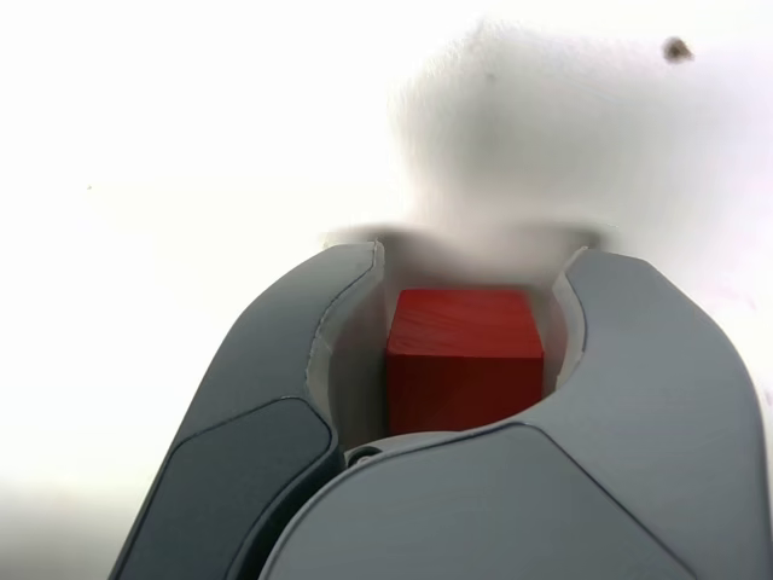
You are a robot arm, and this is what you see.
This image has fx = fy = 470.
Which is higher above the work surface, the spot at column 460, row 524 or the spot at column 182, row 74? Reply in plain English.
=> It's the spot at column 460, row 524.
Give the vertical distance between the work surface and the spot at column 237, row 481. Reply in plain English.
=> Its height is 10.3 cm.
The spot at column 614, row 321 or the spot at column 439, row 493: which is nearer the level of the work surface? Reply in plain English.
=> The spot at column 614, row 321 is lower.
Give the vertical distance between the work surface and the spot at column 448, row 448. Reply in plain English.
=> Its height is 9.9 cm.
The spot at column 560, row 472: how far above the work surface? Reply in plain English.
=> It's 10.3 cm up.
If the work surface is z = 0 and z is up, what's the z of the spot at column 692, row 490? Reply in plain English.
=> It's 10.4 cm up.
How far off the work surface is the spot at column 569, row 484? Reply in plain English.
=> It's 10.4 cm up.
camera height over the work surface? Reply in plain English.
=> It's 14.7 cm up.
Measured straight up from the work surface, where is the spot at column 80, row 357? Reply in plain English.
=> It's 0.0 cm up.
